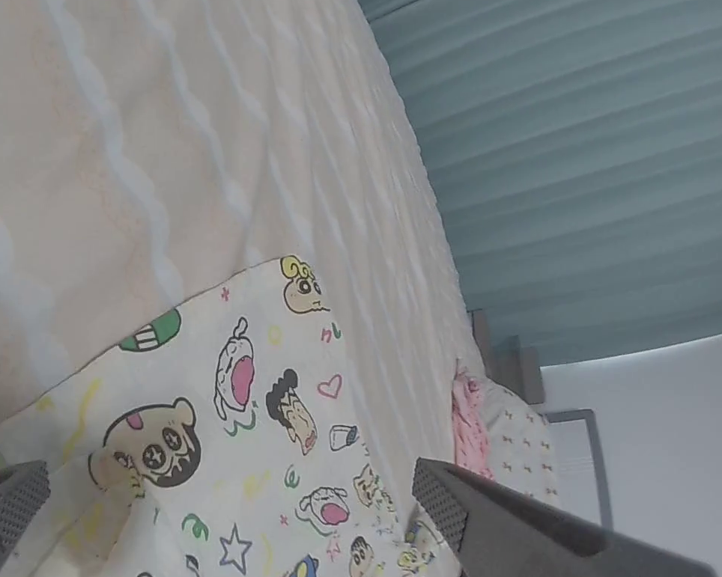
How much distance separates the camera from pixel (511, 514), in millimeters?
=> roughly 69 mm
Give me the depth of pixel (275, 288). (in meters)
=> roughly 0.251 m
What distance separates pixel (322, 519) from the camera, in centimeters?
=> roughly 26.4 cm
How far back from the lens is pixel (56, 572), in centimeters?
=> roughly 8.0 cm
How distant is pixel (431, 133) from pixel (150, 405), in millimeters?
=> roughly 1433 mm
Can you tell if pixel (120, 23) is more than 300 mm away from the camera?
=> no
